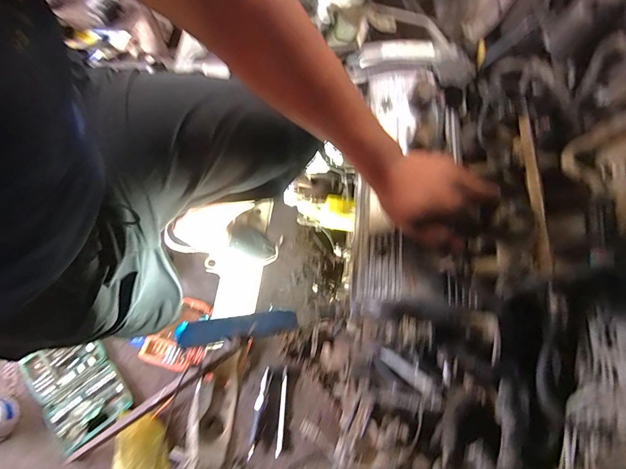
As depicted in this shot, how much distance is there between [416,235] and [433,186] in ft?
0.201

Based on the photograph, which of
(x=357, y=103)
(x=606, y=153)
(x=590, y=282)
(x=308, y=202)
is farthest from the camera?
(x=308, y=202)

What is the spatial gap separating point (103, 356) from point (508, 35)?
1.577 metres

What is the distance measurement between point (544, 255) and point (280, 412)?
1089 mm

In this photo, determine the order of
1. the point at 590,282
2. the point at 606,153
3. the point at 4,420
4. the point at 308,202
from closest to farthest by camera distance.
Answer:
the point at 606,153 → the point at 590,282 → the point at 308,202 → the point at 4,420

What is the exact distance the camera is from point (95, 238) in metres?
0.506

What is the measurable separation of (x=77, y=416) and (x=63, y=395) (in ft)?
0.331

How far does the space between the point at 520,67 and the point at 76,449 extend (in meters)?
1.664

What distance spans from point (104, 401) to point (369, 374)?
116.0cm

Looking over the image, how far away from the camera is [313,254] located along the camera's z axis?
1.491 m

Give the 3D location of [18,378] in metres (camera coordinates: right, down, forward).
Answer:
(-1.101, 0.539, 1.278)

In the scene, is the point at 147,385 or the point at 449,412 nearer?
the point at 449,412

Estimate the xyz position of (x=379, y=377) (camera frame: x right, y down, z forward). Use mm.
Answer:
(101, 217, 518)

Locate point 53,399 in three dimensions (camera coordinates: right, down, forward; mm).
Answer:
(-933, 593, 1232)

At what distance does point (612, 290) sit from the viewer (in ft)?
1.984

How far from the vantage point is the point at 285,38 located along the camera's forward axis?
0.320 metres

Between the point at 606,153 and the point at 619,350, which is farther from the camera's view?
the point at 619,350

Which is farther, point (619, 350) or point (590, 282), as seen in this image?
point (590, 282)

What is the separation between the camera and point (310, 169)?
2.692 feet

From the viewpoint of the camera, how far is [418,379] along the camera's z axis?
48.7 cm

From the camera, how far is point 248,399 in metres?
1.261

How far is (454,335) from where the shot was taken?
0.505 metres

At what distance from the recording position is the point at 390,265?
1.503 ft
